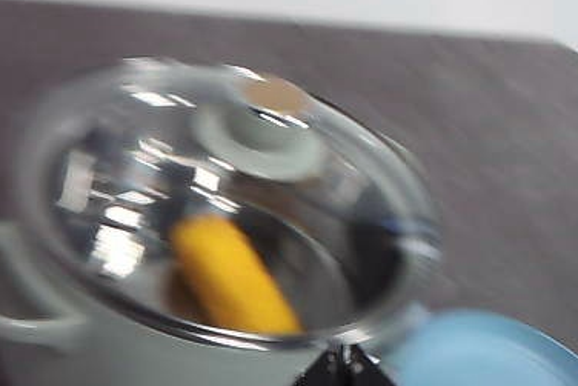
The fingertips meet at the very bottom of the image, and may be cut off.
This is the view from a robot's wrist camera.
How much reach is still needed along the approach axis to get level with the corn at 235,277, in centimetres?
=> Around 25.5 centimetres forward.
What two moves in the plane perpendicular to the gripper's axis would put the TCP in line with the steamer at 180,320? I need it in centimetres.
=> You'd move 6.9 centimetres left and 7.0 centimetres down.
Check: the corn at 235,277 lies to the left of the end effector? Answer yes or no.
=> Yes
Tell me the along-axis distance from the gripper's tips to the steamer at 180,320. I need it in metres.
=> About 0.150 metres.
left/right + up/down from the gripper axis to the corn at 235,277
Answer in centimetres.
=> Go 6.3 centimetres left and 9.8 centimetres down.
